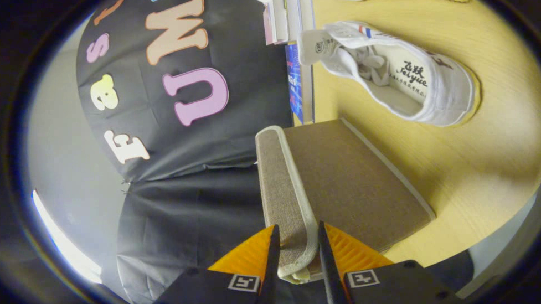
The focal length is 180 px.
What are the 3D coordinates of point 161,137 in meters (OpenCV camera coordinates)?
(-0.705, -0.108, 1.015)

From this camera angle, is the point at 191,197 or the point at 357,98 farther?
the point at 191,197

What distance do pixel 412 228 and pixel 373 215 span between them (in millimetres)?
47

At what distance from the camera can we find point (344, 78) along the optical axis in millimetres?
299

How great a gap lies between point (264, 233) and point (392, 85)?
0.724 feet

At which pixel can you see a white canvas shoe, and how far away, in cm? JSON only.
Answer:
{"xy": [404, 80], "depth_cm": 14.1}

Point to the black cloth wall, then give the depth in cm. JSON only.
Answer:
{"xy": [188, 188], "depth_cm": 104.6}

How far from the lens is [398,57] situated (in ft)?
0.441

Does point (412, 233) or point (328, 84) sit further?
point (328, 84)

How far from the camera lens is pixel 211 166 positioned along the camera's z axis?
116.0cm

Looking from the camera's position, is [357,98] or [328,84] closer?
[357,98]

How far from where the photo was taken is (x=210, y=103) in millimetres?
926

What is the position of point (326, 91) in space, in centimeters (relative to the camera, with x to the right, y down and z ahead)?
(13.1, -17.0, 40.6)

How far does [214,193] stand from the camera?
1.001m

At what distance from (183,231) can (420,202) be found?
1.018 metres

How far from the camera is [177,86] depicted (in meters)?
0.831

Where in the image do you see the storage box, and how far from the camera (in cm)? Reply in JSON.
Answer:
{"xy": [349, 183], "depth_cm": 19.3}

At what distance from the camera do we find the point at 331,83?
1.184ft

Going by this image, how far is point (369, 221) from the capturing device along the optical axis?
14.4 centimetres

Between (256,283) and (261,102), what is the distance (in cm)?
96.2

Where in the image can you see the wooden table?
(493,149)
